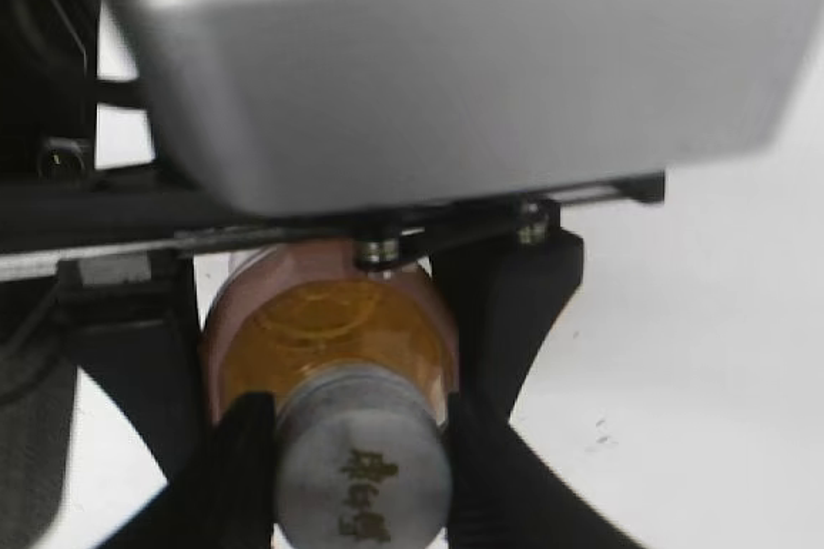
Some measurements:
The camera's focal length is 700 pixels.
What's the distance from my viewpoint to the cap near (364, 479), in cm? Roughly is fine. -> 10 centimetres
